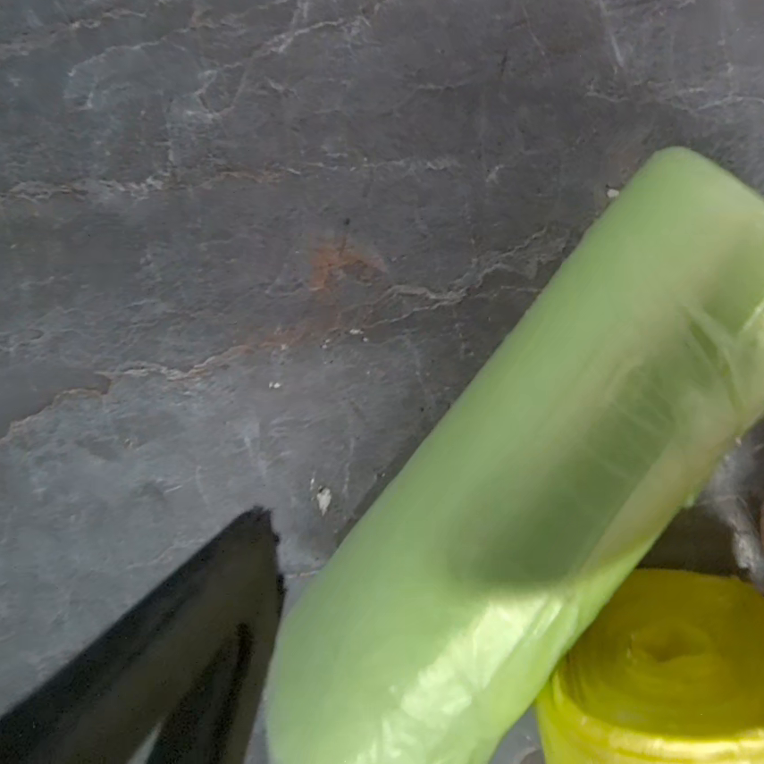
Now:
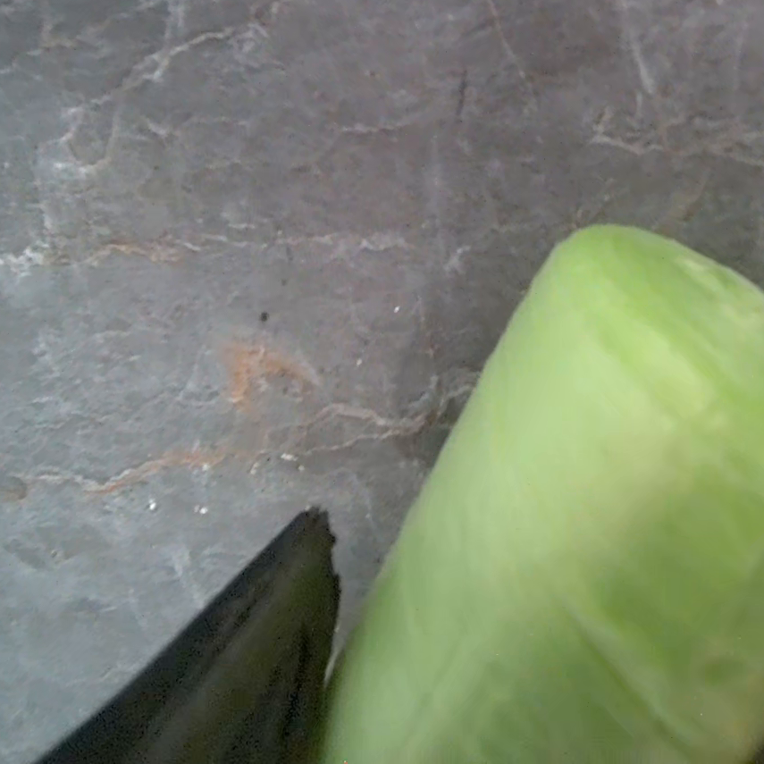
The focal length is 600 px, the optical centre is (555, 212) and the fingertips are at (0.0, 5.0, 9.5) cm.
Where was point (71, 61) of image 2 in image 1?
[213, 37]
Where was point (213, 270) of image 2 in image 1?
[309, 188]
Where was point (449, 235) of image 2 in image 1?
[490, 157]
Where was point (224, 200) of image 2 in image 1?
[324, 137]
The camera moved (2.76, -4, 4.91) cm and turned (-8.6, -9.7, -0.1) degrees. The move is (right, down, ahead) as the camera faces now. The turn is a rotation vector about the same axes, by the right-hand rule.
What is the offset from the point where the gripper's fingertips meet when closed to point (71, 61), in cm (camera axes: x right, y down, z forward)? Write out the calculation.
In image 1: (213, 37)
Lens distortion: small
Without the rotation = (213, 37) rotated by (8.6, 9.7, 0.1) degrees = (323, -48)
Shift in x = 323 - 71 = 252 px
Pixels from centre = 323 - 555 = -232 px
Depth = (focal length * move right - pixels from centre * move ahead) / shift = (600 * 2.76 - (-232) * 4.91) / 252 = (1656 - (-1139.12)) / 252 = 2795.12 / 252 = 11.1 cm
Right of the camera ~ -9.0 cm
Down from the camera ~ -2.6 cm
Offset = (right, down, depth) - fingertips = (-9.0, -2.6, 11.1) - (0.0, 5.0, 9.5) = (-9.0, -7.6, 1.6) cm
Would closing now pinch that exact spot? no
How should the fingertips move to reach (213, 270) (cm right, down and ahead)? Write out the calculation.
In image 1: (309, 188)
Lens distortion: small
Without the rotation = (309, 188) rotated by (8.6, 9.7, 0.1) degrees = (418, 100)
Shift in x = 418 - 213 = 205 px
Pixels from centre = 418 - 555 = -137 px
Depth = (focal length * move right - pixels from centre * move ahead) / shift = (600 * 2.76 - (-137) * 4.91) / 205 = (1656 - (-672.67)) / 205 = 2328.67 / 205 = 11.4 cm
Right of the camera = (x - centre x) * depth / focal length = (213 - 555) * 11.4 / 600 = -6.5 cm
Down from the camera = (y - centre y) * depth / focal length = (270 - 212) * 11.4 / 600 = 1.1 cm
Offset = (right, down, depth) - fingertips = (-6.5, 1.1, 11.4) - (0.0, 5.0, 9.5) = (-6.5, -3.9, 1.9) cm
Would closing now pinch that exact spot? no
